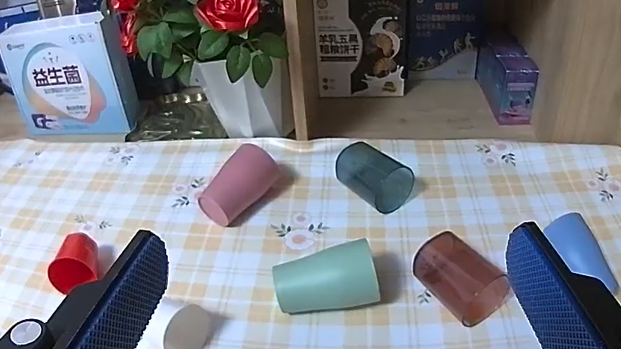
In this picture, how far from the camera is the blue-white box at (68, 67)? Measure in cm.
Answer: 78.0 centimetres.
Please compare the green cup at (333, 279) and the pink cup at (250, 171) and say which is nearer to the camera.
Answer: The green cup.
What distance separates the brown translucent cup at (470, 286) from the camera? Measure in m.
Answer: 0.421 metres.
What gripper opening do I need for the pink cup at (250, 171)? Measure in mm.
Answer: 65 millimetres.
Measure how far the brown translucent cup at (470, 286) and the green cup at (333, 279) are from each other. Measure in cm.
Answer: 13.9 centimetres.
